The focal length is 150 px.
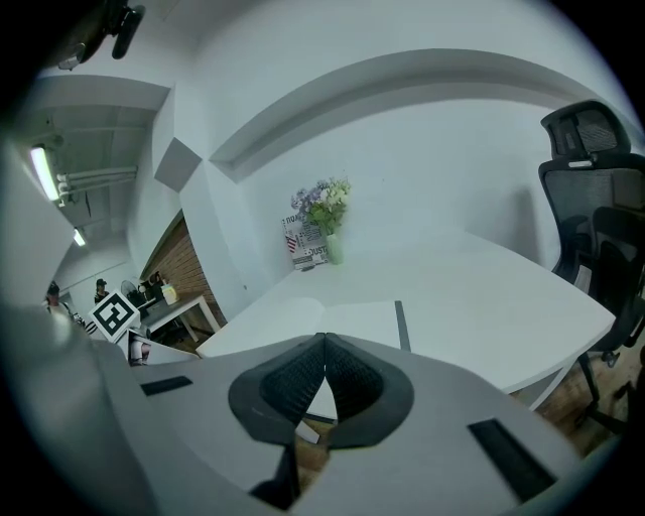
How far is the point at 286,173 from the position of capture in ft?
2.174

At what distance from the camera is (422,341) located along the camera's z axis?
0.168 metres

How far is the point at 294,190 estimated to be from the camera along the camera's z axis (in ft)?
2.218

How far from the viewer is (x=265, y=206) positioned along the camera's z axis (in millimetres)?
754

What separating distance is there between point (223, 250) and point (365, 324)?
0.779 m

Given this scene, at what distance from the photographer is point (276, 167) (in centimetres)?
66.8

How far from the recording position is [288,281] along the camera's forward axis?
605 millimetres

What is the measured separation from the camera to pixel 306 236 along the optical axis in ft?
2.251

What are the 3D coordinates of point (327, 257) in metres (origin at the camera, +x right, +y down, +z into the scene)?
(0.011, -0.004, 0.690)

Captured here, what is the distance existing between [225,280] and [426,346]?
94.8 cm

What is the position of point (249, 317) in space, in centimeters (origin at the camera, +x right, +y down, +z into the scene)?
(-21.1, 16.7, 38.7)

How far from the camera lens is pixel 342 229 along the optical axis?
661 mm

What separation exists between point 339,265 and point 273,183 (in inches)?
20.52

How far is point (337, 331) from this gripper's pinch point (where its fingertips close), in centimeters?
15.4

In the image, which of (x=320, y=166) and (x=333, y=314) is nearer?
(x=333, y=314)

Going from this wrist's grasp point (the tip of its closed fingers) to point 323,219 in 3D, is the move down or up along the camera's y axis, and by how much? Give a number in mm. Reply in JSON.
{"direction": "up", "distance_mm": 200}

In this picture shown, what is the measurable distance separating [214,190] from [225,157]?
8.31 inches

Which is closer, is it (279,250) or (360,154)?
(360,154)

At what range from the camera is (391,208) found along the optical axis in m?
0.569

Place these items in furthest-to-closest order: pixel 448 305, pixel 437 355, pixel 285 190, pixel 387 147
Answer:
pixel 285 190, pixel 387 147, pixel 448 305, pixel 437 355

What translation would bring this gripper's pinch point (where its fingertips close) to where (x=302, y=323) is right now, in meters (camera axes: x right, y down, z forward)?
(-0.038, 0.079, 0.189)

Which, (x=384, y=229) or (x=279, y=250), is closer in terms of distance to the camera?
(x=384, y=229)

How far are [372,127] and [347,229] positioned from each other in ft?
1.457

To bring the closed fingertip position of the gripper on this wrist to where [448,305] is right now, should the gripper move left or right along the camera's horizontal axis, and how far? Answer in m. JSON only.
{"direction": "right", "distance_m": 0.213}

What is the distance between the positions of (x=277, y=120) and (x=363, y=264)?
2.457 ft

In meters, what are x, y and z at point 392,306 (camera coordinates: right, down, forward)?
(0.125, 0.089, 0.260)

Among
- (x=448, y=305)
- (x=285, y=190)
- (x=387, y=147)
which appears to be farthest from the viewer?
(x=285, y=190)
